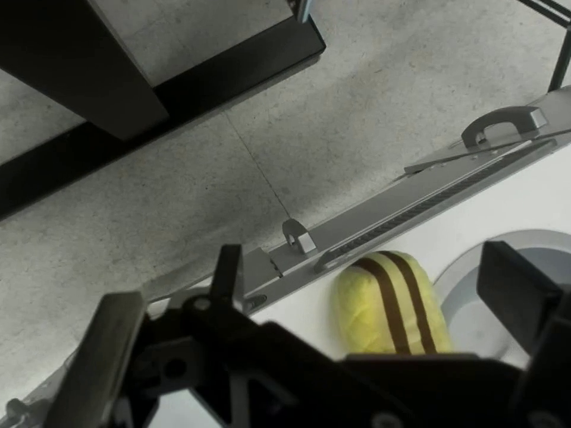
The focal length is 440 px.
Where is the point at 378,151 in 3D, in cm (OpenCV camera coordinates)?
(16.0, -10.7, 74.9)

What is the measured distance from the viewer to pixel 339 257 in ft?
0.98

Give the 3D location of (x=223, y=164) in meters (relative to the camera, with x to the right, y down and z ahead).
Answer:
(-0.103, -0.081, 0.724)

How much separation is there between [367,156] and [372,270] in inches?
20.38

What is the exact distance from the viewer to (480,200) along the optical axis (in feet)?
0.89

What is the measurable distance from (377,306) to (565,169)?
0.15 meters

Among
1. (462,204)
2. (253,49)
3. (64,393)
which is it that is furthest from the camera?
(253,49)

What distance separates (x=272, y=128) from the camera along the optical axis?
730 mm

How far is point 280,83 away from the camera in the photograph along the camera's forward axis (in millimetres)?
730

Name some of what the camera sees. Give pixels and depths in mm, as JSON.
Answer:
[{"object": "grey sink", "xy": [546, 239], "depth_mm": 274}]

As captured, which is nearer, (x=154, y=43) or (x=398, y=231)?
(x=398, y=231)

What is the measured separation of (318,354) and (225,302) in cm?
3.8

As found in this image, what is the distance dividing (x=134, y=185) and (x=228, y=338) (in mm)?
664

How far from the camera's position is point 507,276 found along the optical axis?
142 millimetres

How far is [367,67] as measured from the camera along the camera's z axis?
0.74m

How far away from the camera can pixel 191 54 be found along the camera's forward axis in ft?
2.34

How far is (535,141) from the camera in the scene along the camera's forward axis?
33.4cm

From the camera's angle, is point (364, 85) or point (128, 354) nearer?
point (128, 354)
